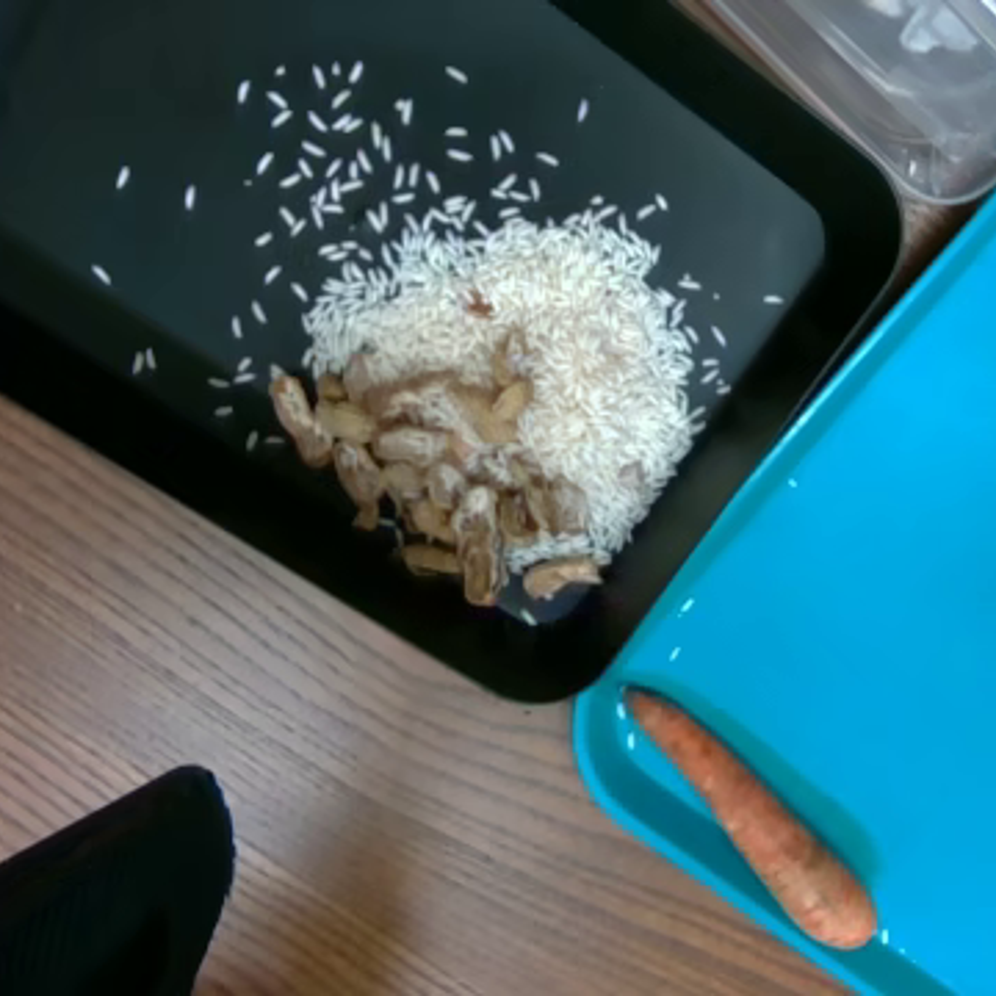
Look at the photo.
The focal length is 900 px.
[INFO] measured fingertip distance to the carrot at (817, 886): 24.2cm
